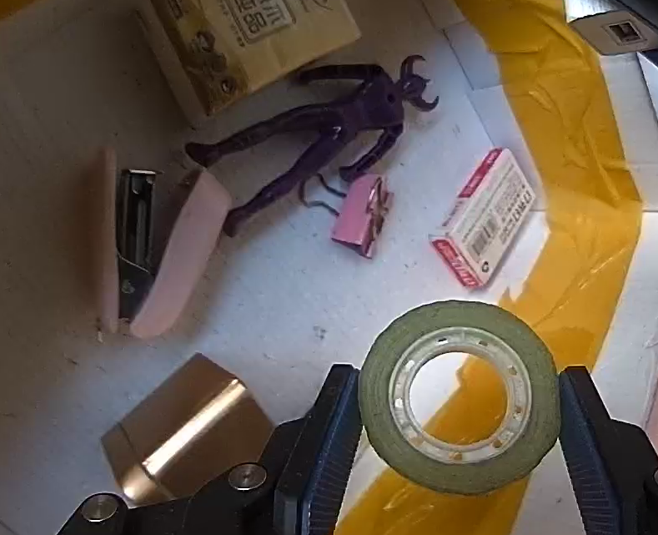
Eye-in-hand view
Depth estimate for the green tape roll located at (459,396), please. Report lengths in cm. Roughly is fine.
23 centimeters
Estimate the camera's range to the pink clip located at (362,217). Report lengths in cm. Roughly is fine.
22 centimeters
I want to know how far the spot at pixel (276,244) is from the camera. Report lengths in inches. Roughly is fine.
8 inches
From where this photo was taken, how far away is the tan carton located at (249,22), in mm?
166 millimeters
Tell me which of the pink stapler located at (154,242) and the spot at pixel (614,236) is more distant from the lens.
the spot at pixel (614,236)
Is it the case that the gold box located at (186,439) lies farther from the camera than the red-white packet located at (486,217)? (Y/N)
N
